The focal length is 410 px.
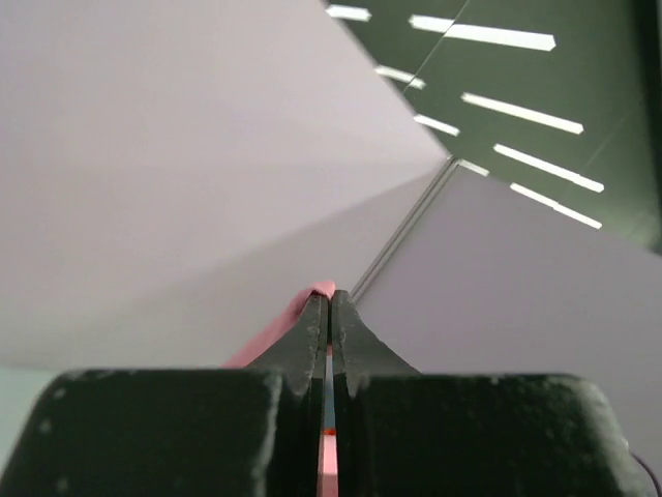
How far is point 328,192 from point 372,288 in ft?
1.198

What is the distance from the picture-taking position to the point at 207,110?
2.421 ft

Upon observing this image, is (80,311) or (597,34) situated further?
(597,34)

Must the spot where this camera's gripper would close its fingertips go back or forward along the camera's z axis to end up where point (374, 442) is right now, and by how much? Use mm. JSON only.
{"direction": "back", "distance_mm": 116}

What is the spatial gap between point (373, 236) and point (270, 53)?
23.48 inches

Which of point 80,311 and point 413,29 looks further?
point 413,29

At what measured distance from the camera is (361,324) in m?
0.107

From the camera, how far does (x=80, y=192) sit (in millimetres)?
691

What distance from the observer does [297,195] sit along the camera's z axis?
0.959m

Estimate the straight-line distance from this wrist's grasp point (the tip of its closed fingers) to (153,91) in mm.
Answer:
668

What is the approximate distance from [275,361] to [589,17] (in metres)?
3.343

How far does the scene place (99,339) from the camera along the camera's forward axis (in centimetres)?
86.7

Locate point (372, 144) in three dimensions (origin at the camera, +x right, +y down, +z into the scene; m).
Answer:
(0.095, -0.266, 1.005)

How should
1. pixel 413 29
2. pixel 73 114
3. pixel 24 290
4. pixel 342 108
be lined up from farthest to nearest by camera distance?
pixel 413 29
pixel 342 108
pixel 24 290
pixel 73 114

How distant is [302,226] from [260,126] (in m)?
0.283

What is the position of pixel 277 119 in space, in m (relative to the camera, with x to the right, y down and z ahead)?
(-0.117, -0.271, 0.827)

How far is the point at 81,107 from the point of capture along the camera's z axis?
62.7cm

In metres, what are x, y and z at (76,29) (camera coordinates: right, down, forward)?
(-0.370, -0.318, 0.573)

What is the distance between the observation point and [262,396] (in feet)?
0.114

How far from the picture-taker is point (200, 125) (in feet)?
2.446

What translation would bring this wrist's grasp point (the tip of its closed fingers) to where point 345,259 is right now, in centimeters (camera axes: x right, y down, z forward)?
(3.5, 0.4, 102.3)

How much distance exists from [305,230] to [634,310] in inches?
29.04

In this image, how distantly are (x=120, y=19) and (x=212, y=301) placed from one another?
0.605 metres

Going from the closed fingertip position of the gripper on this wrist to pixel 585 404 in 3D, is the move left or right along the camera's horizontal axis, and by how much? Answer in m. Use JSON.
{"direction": "right", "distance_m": 0.022}

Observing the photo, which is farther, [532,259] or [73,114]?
[532,259]

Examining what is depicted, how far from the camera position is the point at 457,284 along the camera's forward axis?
107.3 cm

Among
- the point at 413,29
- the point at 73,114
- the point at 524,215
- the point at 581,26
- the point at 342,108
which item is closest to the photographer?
the point at 73,114
